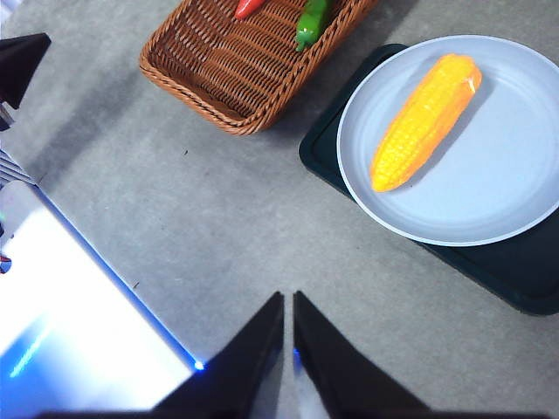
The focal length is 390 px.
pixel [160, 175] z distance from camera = 46 centimetres
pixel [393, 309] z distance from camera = 33 centimetres
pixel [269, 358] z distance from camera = 9 centimetres
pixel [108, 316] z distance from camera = 41 centimetres
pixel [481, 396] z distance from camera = 29 centimetres
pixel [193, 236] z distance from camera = 42 centimetres
